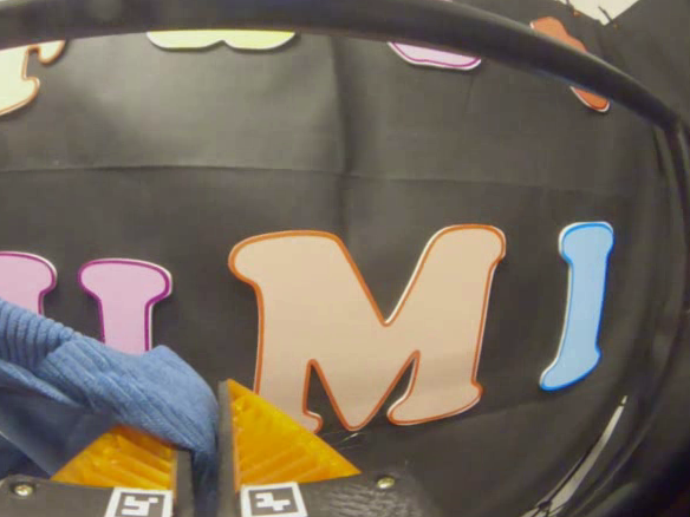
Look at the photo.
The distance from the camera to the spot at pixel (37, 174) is 37.1 cm.
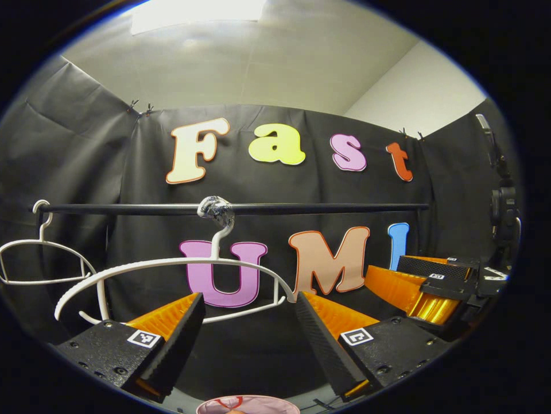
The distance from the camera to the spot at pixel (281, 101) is 162.9 cm.
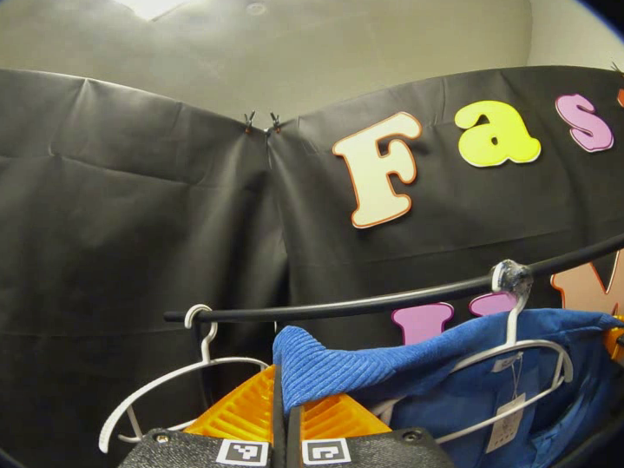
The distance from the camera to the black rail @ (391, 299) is 24.6 cm.
